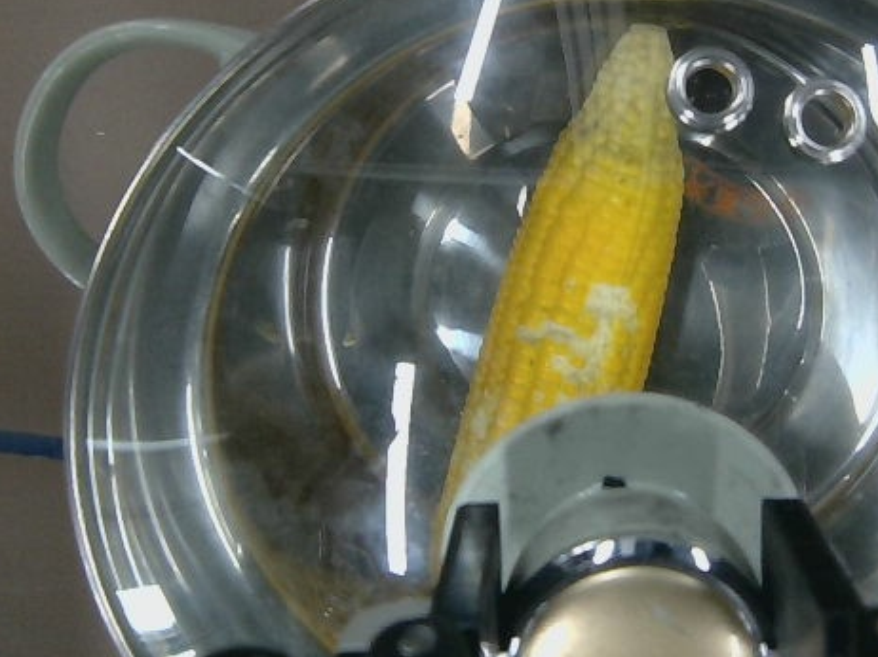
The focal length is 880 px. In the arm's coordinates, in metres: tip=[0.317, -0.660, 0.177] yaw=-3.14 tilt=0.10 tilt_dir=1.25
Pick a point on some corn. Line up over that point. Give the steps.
Corn: pixel (571, 331)
Where the gripper would land: (631, 555)
Offset right in the image ~ -0.013 m
Offset up in the image ~ 0.016 m
Image right, in the arm's axes = (cos(yaw), sin(yaw)) = (cos(-3.14), sin(-3.14)) = (-1.000, -0.002)
Image up, in the arm's axes = (-sin(yaw), cos(yaw)) = (0.002, -1.000)
Move = offset right * image right + offset up * image up = -0.013 * (-1.000, -0.002) + 0.016 * (0.002, -1.000) = (0.013, -0.016) m
Target = tip + move = (0.317, -0.660) + (0.013, -0.016) = (0.330, -0.676) m
Distance to move = sqrt(0.013**2 + (-0.016)**2) = 0.021 m
Lined up to begin with (within 0.02 m)? 0.021 >= 0.02, so no
